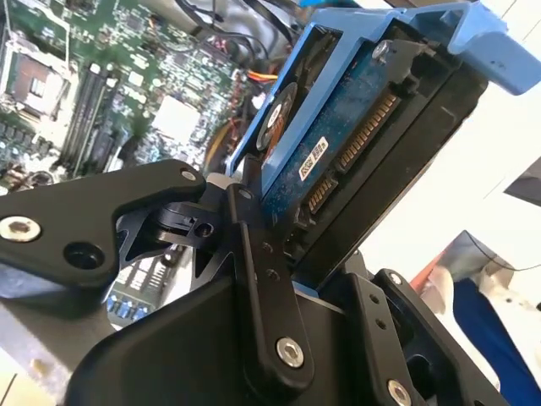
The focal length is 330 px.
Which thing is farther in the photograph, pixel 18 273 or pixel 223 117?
pixel 223 117

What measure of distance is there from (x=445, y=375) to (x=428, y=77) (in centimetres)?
7.7

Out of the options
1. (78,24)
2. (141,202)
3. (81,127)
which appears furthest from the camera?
(81,127)

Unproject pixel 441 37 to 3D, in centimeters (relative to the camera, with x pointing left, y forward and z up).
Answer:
(-4.4, 8.5, 4.3)

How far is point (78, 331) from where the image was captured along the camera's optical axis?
0.195 ft

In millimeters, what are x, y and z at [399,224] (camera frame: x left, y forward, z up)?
(-202, 523, -29)

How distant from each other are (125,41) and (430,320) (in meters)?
0.406

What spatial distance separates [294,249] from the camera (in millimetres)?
105

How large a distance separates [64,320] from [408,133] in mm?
87

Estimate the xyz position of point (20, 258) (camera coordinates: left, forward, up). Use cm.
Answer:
(4.3, 5.7, -0.9)

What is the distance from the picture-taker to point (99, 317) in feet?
0.209

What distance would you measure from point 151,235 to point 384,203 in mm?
68

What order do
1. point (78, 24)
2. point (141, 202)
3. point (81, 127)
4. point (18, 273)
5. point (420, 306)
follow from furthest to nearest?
point (81, 127) → point (78, 24) → point (420, 306) → point (141, 202) → point (18, 273)

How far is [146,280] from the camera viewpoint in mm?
454

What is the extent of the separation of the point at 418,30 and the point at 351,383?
0.093 meters

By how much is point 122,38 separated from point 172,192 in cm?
35.8

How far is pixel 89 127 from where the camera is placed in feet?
1.356

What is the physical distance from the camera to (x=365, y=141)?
0.302 feet

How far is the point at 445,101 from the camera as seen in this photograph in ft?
0.267

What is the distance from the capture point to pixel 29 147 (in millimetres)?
428

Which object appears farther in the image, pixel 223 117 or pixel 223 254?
pixel 223 117

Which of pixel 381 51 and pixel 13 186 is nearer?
pixel 381 51

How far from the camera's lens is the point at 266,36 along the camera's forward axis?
37.7 centimetres
